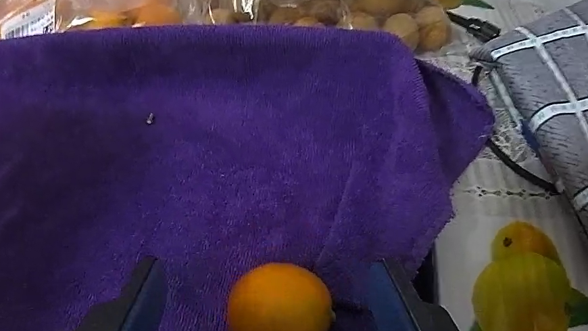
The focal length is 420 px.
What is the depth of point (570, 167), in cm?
14.9
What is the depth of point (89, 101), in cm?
22.3
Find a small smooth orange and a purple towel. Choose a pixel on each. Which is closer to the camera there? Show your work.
Small smooth orange: at (277, 307), depth ≈ 12.4 cm
Purple towel: at (217, 151), depth ≈ 19.7 cm
Compare the depths: 12.4 < 19.7
Closer to the camera: small smooth orange
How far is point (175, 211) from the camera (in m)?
0.18
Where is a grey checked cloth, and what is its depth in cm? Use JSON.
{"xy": [555, 72], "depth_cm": 17.1}
